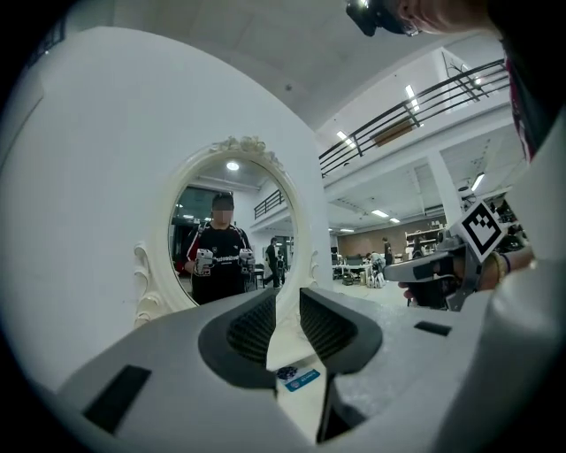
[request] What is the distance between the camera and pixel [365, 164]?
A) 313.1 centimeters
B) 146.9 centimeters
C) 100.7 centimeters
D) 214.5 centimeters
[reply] D)
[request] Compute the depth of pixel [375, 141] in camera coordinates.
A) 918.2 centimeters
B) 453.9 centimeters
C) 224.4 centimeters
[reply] C)
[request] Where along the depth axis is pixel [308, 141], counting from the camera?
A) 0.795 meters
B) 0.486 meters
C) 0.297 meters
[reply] A)
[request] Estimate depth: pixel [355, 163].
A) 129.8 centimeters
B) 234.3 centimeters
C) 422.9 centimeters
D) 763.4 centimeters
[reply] B)
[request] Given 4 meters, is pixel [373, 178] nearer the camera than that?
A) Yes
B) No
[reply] A)
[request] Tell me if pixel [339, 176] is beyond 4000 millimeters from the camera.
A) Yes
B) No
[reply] B)
